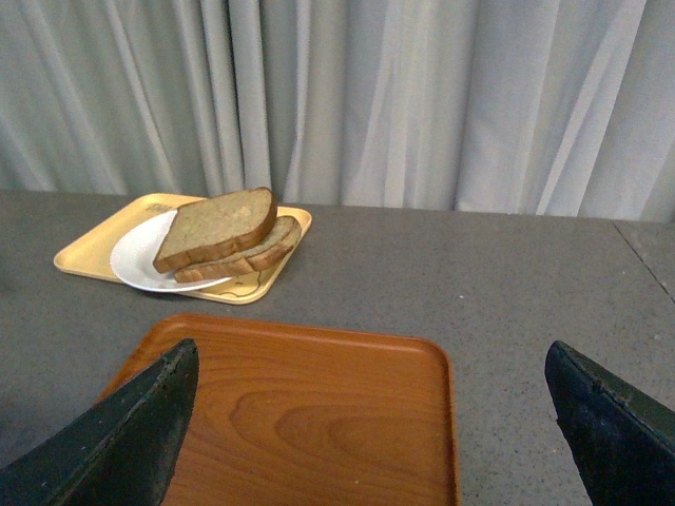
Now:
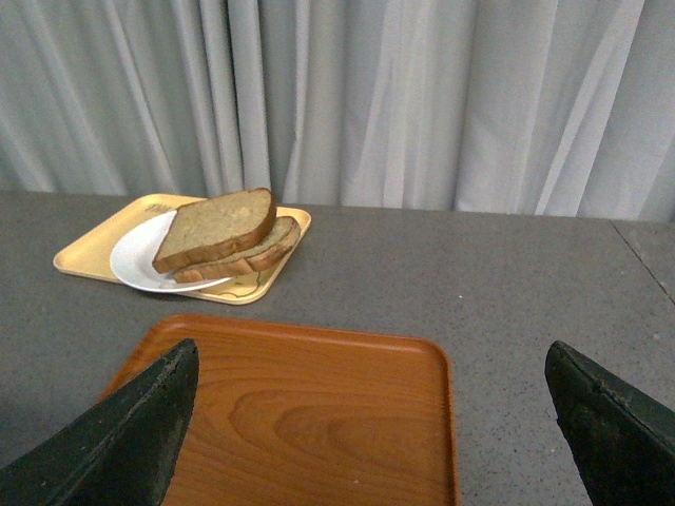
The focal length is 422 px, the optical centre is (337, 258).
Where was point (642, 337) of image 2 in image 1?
[643, 338]
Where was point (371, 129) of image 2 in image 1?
[372, 129]
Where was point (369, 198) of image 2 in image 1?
[370, 198]
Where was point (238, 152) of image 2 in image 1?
[239, 152]
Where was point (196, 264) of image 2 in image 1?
[197, 263]
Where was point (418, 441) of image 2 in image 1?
[419, 441]
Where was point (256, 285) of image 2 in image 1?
[257, 284]
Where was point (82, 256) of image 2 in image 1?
[82, 256]
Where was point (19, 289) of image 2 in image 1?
[19, 288]
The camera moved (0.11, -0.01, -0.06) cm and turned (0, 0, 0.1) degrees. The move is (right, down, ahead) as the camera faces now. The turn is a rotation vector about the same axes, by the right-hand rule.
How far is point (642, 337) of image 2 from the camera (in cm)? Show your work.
In image 1: (643, 338)
Lens distortion: small
Without the rotation = (643, 338) rotated by (0, 0, -0.1) degrees = (643, 337)
Parallax in x = 643 - 642 = 1 px, too small to triangulate
Depth ≈ 43.8 cm
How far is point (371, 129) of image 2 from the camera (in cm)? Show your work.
In image 1: (372, 129)
Lens distortion: small
Without the rotation = (372, 129) rotated by (0, 0, -0.1) degrees = (372, 129)
Parallax in x = 372 - 371 = 1 px, too small to triangulate
Depth ≈ 59.7 cm
